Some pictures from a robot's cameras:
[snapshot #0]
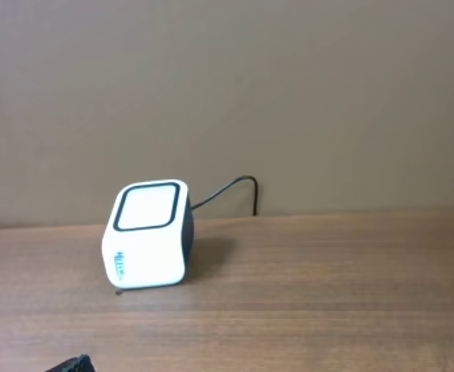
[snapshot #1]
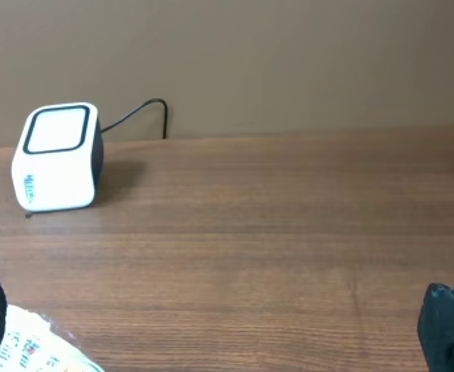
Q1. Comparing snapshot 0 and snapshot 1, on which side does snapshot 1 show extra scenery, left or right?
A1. right

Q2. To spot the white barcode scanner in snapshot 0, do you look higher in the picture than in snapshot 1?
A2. no

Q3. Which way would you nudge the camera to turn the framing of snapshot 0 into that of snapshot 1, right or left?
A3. right

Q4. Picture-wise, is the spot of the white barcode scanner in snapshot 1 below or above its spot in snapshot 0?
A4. above

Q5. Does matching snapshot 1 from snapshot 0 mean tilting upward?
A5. no

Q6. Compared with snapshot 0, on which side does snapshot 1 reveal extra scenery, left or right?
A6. right

